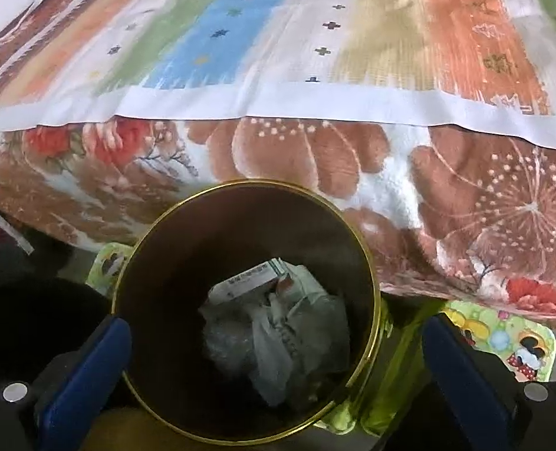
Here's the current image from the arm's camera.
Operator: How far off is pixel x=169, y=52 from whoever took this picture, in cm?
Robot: ~41.6 centimetres
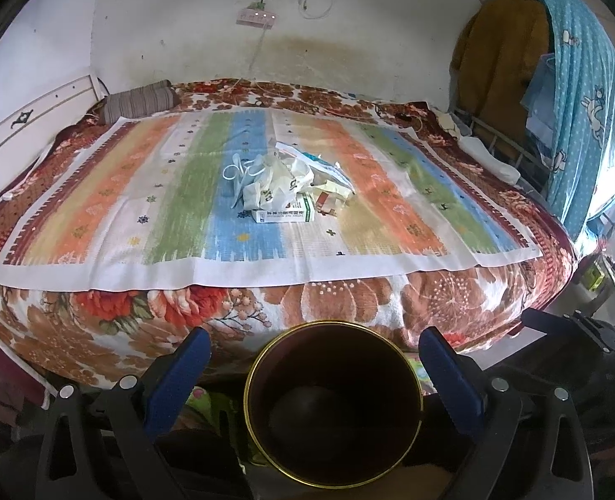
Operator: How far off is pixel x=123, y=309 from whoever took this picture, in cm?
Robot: ~28.9 centimetres
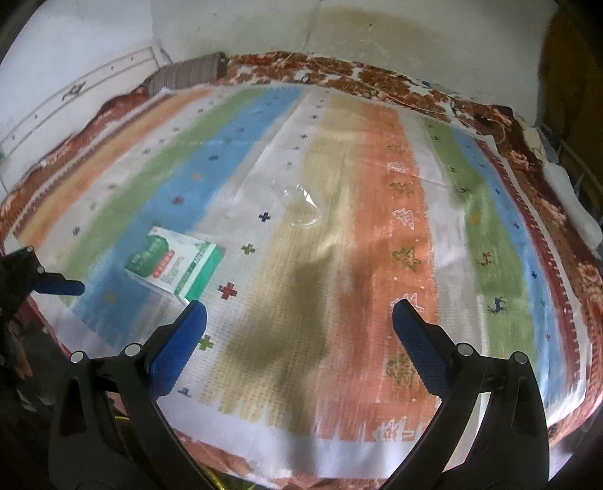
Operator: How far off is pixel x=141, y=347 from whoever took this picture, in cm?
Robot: ~6.5 centimetres
